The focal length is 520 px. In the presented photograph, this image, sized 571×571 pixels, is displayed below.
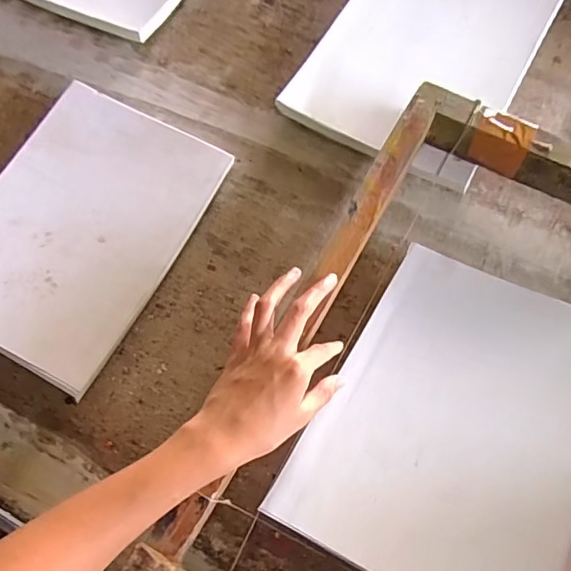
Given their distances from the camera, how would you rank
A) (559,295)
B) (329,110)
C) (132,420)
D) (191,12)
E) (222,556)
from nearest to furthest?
(222,556) → (132,420) → (559,295) → (329,110) → (191,12)

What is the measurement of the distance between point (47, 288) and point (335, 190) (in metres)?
0.289

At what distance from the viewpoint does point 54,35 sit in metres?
0.610

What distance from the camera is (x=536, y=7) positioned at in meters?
0.623

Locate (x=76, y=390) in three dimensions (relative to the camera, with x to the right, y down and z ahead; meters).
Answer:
(-0.177, 0.091, 0.420)

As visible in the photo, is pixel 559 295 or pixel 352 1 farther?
pixel 352 1

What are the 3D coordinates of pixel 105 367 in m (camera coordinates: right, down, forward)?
(-0.161, 0.075, 0.446)

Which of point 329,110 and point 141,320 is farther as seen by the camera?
point 329,110

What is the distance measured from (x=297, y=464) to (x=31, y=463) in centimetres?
22.4

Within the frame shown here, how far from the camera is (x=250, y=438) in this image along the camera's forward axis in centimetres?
34.9

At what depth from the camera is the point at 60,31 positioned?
613mm

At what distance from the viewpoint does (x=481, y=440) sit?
0.420 meters

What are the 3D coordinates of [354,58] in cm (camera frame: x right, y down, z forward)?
(6.6, -22.4, 58.3)

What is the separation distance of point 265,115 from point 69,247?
0.800 ft

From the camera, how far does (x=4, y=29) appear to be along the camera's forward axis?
0.615 m

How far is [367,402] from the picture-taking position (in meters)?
0.432

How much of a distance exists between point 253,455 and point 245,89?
399mm

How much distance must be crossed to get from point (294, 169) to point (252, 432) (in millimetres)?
294

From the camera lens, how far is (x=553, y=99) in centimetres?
59.5

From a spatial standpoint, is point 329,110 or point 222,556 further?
point 329,110

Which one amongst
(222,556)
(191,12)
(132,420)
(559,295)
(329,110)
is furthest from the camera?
(191,12)

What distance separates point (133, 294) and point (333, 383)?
19.5cm

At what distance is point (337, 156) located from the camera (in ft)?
1.831
